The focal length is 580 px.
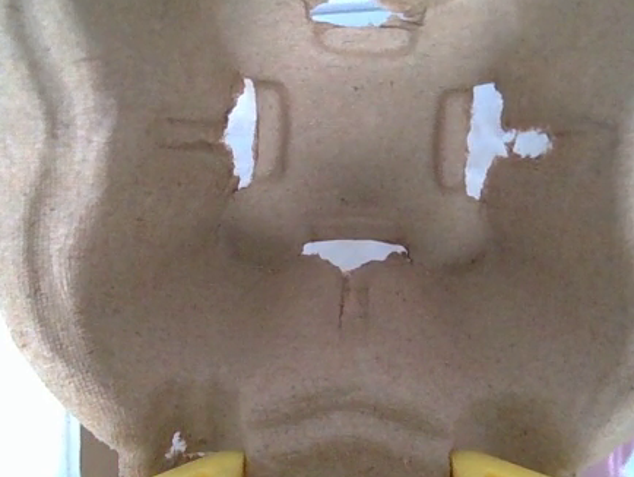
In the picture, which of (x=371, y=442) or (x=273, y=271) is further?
(x=273, y=271)

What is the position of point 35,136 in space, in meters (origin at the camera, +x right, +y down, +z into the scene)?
(-0.036, -0.013, 0.076)

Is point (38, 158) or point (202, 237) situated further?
point (202, 237)

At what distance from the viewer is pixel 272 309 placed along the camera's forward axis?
0.318ft

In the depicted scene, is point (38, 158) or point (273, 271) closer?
point (38, 158)

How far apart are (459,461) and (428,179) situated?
0.046 metres

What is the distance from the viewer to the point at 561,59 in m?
0.081

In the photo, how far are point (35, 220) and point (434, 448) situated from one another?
0.210ft

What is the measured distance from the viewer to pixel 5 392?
33.4cm

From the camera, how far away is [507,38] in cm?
8.5

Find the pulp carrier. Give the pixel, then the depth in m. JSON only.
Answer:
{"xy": [345, 199], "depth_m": 0.101}

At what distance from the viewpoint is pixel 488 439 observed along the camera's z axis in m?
0.086

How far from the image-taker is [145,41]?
83mm

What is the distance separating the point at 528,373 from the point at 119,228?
0.065 m

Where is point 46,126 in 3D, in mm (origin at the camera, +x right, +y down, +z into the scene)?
(-35, -14, 76)

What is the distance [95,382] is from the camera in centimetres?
8.4

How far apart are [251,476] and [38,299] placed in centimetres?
3.9

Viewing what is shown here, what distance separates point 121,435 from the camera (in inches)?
3.42
